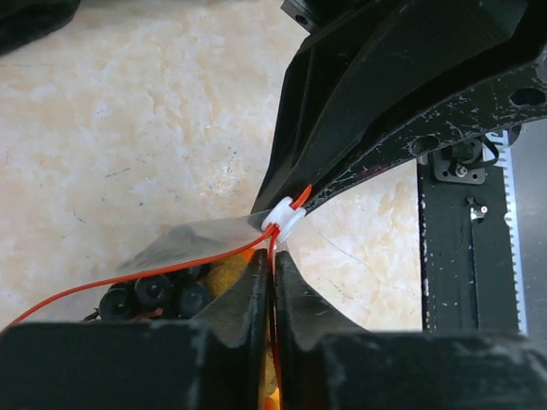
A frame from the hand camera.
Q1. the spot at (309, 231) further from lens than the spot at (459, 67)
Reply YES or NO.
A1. YES

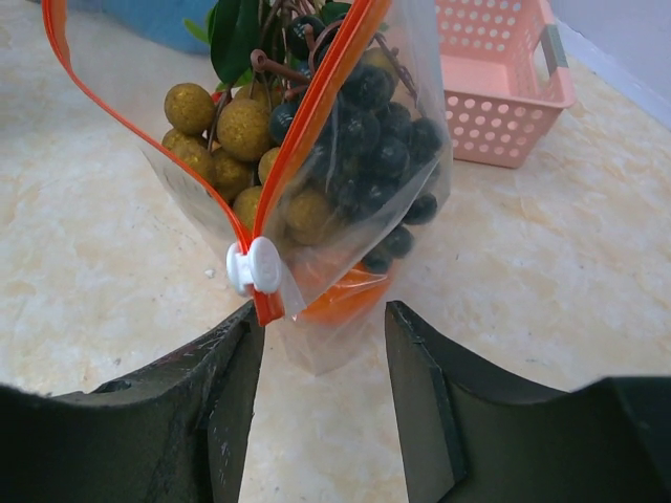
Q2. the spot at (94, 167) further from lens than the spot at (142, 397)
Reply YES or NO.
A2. YES

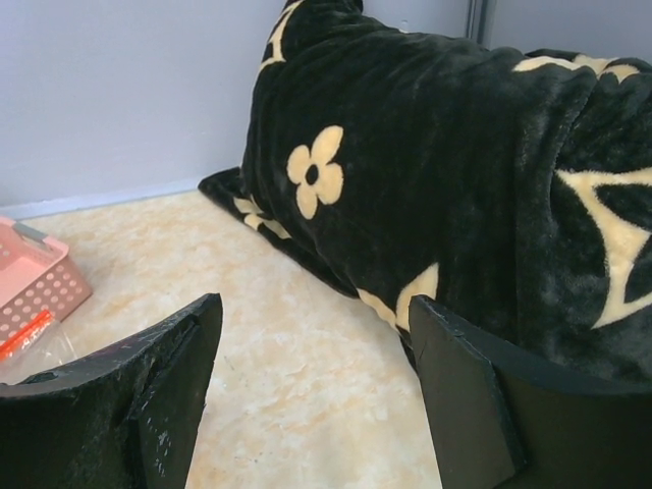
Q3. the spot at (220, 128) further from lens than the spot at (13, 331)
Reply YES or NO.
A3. YES

